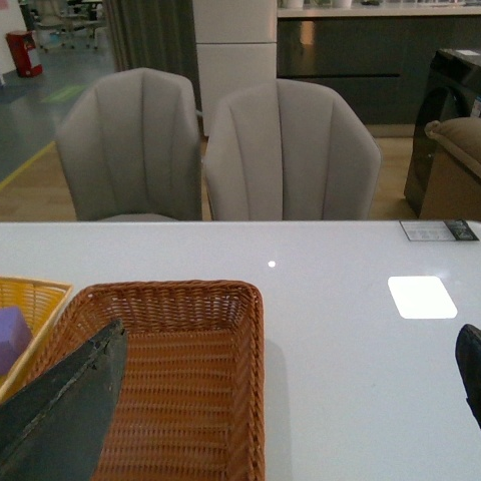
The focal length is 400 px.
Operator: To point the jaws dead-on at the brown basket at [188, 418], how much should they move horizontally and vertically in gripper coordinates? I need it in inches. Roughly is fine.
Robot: Go 3 in to the left and 12 in down.
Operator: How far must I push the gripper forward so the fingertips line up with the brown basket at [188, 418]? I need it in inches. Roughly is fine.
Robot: Around 8 in to go.
